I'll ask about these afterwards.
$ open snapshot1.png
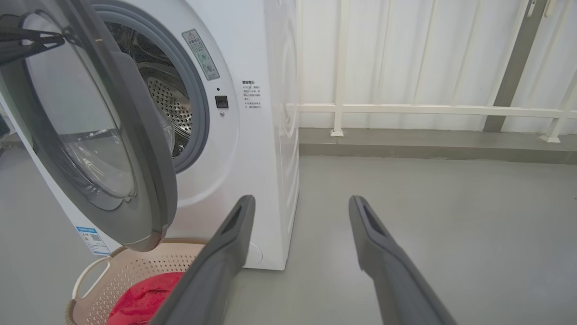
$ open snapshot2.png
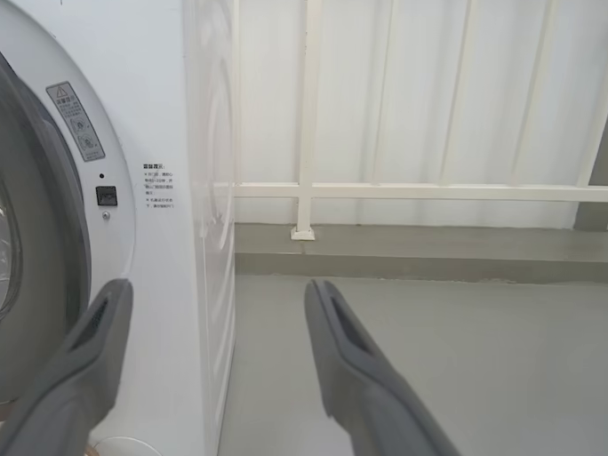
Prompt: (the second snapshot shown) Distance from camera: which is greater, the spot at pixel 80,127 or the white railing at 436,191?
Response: the white railing at 436,191

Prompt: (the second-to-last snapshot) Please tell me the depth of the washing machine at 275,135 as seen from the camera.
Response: approx. 48.1 cm

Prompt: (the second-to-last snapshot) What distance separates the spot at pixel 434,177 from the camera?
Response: approx. 109.5 cm

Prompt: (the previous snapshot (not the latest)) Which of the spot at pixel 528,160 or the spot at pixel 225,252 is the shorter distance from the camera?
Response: the spot at pixel 225,252

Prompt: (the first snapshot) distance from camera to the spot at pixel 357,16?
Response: approx. 125.4 cm

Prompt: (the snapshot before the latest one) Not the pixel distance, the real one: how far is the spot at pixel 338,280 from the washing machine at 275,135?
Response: approx. 43.9 cm

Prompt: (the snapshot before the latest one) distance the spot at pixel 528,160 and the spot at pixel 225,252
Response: approx. 169.8 cm

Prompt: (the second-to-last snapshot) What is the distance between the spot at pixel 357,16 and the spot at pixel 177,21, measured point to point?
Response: approx. 111.8 cm

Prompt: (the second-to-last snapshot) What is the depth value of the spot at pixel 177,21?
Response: approx. 41.4 cm

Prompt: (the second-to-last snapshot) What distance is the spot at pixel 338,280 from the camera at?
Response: approx. 63.0 cm

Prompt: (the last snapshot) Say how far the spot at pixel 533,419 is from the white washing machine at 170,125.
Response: approx. 83.7 cm

